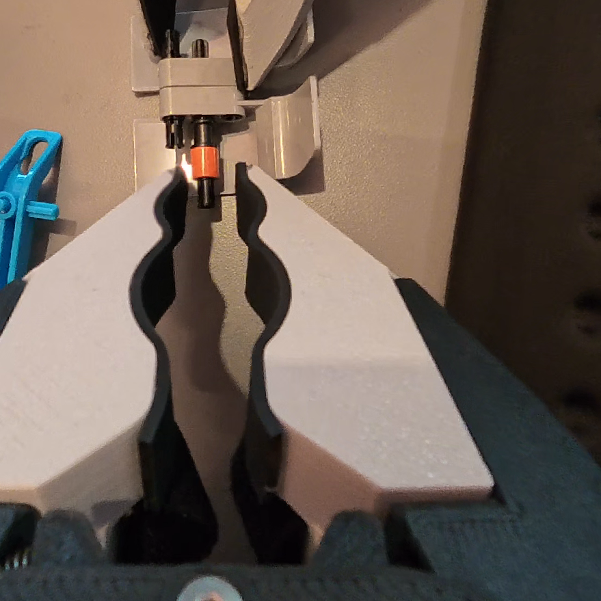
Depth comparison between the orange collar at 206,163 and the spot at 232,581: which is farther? I'd go with the orange collar at 206,163.
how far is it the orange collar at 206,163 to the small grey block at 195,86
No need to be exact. approx 2 centimetres
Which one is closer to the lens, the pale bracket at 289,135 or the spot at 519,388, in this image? Pretty sure it's the spot at 519,388.
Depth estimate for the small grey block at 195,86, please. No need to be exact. Around 14 centimetres.
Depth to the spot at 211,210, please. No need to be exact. Looks like 15 centimetres.
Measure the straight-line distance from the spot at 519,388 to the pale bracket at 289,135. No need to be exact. I'd say 9 centimetres.
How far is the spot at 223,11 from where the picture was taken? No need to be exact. Somewhere near 15 centimetres.
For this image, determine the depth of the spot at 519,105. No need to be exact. Maybe 14 centimetres.
